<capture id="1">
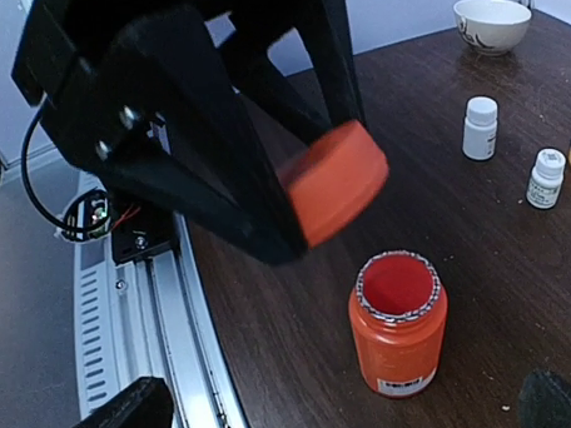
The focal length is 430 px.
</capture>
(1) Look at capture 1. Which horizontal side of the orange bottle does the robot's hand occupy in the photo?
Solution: Left.
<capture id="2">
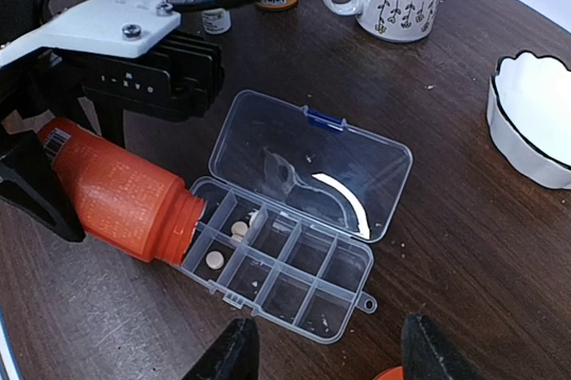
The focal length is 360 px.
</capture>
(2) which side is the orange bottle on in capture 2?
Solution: Left.
